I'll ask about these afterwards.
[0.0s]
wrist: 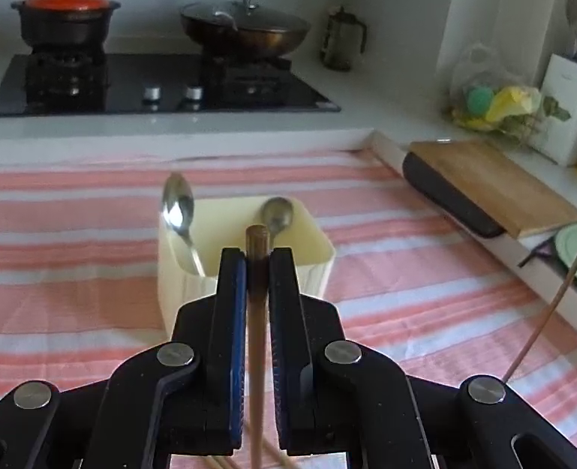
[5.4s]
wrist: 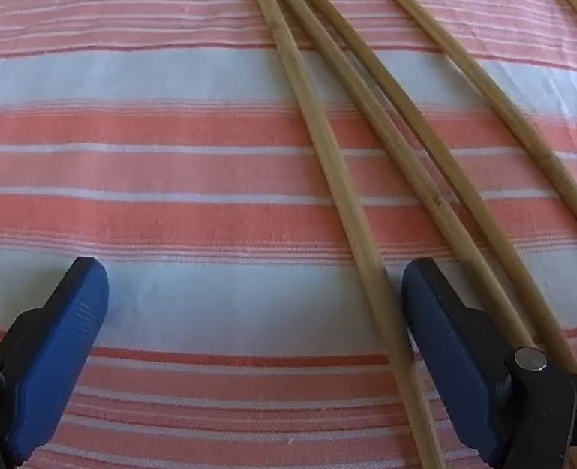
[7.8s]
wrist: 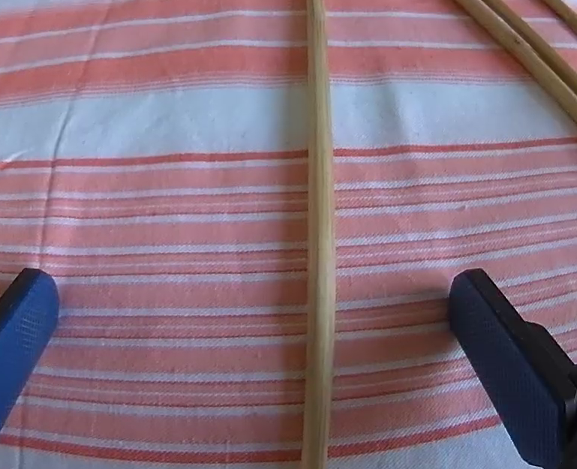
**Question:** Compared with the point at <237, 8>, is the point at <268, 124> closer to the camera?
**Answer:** yes

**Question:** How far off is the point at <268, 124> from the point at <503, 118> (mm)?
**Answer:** 79

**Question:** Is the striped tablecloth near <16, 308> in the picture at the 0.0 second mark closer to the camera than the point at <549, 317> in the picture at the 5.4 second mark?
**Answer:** no

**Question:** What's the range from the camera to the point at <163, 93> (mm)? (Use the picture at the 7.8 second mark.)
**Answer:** 138

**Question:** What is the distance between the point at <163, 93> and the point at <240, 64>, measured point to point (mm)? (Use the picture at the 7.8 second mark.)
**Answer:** 27

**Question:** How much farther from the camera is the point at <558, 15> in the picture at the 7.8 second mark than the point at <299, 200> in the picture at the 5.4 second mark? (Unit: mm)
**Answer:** 35

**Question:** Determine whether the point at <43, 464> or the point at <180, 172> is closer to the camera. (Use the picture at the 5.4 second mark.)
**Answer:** point at <43, 464>

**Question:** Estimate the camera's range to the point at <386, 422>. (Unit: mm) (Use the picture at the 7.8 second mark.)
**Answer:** 100

